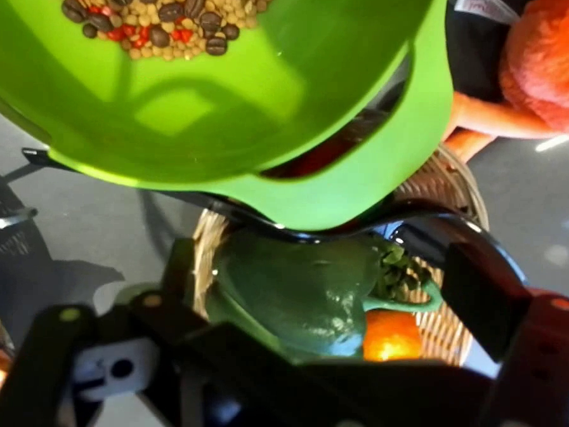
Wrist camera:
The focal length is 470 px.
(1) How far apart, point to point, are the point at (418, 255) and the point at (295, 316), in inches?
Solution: 2.8 inches
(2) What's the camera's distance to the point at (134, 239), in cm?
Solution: 27.0 centimeters
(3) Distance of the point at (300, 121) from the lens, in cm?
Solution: 19.9 centimeters
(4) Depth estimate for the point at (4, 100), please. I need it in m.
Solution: 0.157 meters
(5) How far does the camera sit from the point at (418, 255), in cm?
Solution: 23.6 centimeters
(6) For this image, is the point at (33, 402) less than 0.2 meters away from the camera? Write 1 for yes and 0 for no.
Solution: 1
